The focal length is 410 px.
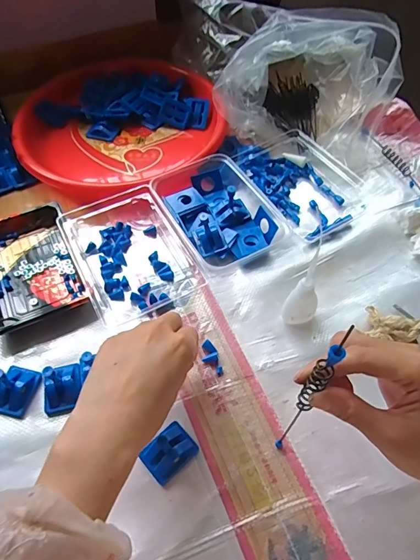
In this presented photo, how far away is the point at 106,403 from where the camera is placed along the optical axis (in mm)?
271

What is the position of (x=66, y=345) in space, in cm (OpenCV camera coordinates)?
(-14.8, 6.8, 41.9)

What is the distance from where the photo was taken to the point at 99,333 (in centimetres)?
42.4

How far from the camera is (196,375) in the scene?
1.301ft

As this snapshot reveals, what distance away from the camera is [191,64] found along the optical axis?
639 mm

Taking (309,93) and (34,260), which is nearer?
(34,260)

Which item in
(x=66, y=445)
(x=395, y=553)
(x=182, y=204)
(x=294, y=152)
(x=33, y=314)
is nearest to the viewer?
(x=66, y=445)

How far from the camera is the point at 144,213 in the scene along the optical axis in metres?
0.522

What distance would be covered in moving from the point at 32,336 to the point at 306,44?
0.498 meters

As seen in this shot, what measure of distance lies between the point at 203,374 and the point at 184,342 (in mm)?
99

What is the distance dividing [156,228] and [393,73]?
38.8 cm

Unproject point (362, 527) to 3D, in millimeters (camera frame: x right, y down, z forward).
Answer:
(121, 196, 323)

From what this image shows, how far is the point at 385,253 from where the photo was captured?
1.575 ft

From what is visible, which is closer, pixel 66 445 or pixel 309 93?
pixel 66 445

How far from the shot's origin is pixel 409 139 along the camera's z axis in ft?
1.947

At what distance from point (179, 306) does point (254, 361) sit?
0.101 m

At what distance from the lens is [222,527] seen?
1.056 ft

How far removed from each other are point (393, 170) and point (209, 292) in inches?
12.69

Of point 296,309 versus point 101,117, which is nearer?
point 296,309

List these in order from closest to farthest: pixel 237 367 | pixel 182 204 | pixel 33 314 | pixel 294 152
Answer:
pixel 237 367 → pixel 33 314 → pixel 182 204 → pixel 294 152

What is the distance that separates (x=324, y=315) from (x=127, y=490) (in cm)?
25.5

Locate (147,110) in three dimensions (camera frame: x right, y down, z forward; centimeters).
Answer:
(-9.6, -25.8, 62.1)

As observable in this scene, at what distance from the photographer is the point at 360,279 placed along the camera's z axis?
0.458 m
